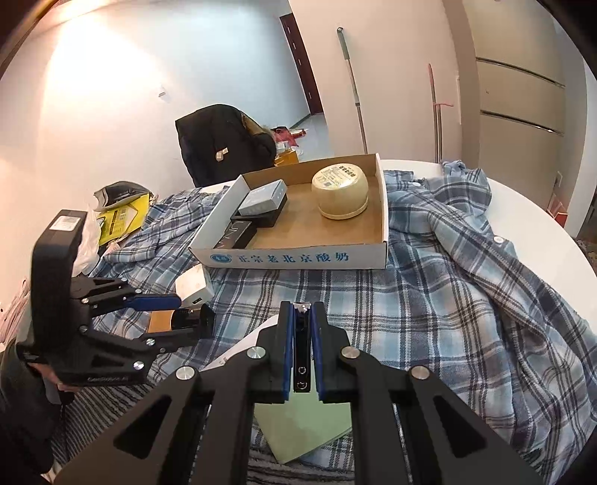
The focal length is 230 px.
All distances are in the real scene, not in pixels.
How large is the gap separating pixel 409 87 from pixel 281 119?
251.7 centimetres

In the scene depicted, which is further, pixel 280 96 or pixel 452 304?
pixel 280 96

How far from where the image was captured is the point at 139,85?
119.8cm

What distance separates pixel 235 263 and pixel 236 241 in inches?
1.38

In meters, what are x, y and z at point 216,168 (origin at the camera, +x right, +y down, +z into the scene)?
(-0.552, -0.551, 1.427)

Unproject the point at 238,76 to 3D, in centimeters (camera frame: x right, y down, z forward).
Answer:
(-73.4, -215.3, 218.5)

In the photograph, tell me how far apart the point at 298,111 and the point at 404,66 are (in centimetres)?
299.9

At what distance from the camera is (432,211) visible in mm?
215

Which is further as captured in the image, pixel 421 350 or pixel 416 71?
pixel 416 71

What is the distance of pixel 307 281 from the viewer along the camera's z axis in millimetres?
244

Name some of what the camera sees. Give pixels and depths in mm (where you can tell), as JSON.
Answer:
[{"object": "round white table", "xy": [530, 220]}, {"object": "blue plaid shirt", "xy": [466, 291], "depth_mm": 158}, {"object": "chair", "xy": [224, 146], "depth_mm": 1338}, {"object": "small black-and-silver nail clipper", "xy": [301, 351], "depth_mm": 101}, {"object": "cardboard box", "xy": [298, 257], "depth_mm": 234}, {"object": "yellow bag", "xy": [119, 216], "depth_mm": 533}]

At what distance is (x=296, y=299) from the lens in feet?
0.76

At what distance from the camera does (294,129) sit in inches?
131.18

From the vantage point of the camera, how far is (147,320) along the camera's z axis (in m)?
0.26

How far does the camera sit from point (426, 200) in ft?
0.81

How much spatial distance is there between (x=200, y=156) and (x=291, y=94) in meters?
2.84

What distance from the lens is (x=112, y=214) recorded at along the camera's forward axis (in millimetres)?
535

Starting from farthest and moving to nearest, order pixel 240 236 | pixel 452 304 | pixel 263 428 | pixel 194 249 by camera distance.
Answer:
pixel 240 236 → pixel 194 249 → pixel 452 304 → pixel 263 428
